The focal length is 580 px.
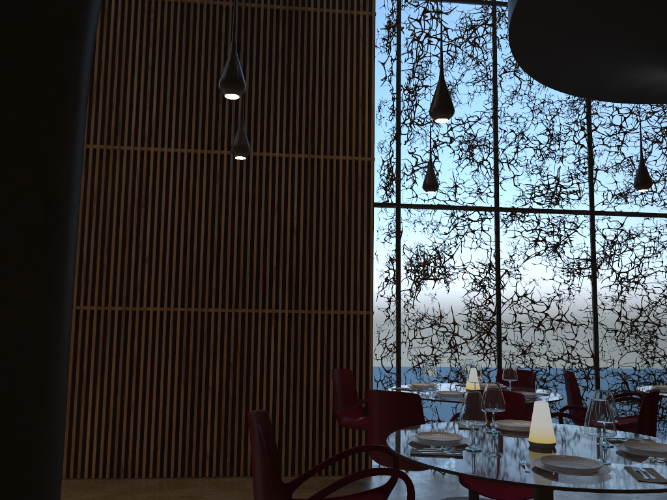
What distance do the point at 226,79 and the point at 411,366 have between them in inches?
186

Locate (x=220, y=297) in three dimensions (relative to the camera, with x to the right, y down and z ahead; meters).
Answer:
(-1.34, 0.38, 6.84)

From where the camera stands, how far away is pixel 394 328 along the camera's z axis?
7.50 meters

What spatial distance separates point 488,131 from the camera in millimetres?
7914

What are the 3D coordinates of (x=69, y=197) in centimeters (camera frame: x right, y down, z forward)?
(-68, -18, 150)

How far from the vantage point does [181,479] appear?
6532 millimetres

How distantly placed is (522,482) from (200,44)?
6.52 meters

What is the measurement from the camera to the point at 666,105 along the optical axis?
794 centimetres

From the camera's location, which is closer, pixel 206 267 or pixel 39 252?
pixel 39 252

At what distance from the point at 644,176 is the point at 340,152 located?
3.48 m

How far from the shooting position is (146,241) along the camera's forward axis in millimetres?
6872

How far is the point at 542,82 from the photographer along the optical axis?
5.69 metres

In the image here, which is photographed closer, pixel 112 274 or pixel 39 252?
pixel 39 252

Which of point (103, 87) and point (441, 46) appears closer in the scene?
point (441, 46)

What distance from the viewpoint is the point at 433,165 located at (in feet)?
23.9

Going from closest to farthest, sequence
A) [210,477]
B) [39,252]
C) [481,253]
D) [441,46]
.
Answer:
1. [39,252]
2. [441,46]
3. [210,477]
4. [481,253]

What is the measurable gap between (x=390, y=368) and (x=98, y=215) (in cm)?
406

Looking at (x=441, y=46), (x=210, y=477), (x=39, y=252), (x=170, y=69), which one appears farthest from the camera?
(x=170, y=69)

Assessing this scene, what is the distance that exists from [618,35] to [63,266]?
15.0 ft

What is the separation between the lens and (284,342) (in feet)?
22.7

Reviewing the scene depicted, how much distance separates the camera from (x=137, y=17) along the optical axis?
7144 mm

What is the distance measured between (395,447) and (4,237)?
7.27 feet

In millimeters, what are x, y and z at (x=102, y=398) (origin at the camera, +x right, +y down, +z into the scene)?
(-2655, 1526, 6640)
